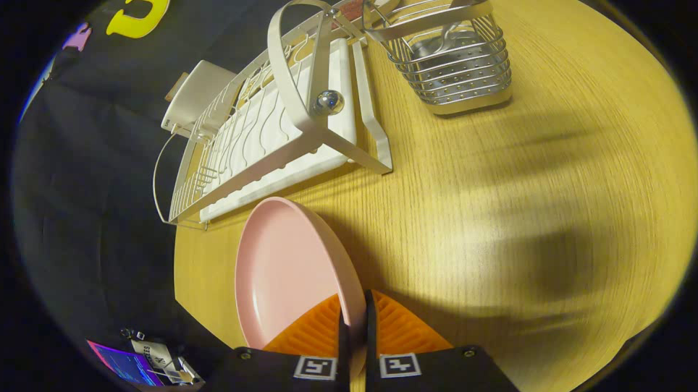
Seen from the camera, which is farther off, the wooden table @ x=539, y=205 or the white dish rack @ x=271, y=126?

white dish rack

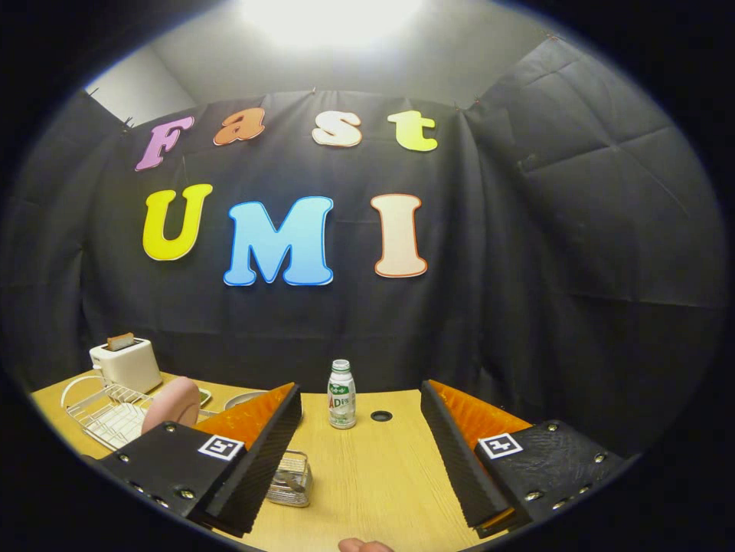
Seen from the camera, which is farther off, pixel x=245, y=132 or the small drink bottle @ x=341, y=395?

pixel x=245, y=132

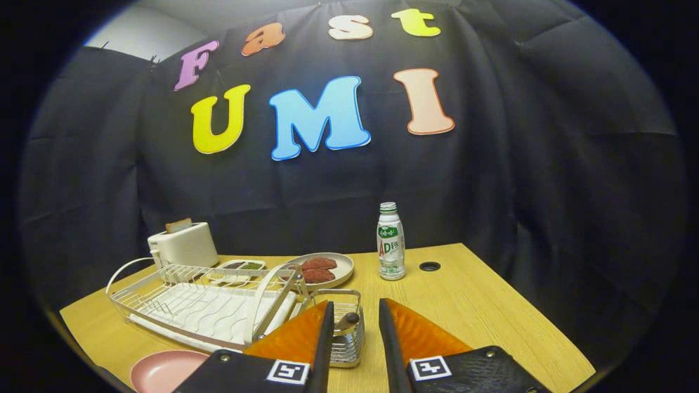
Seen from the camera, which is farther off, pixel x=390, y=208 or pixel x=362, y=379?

pixel x=390, y=208

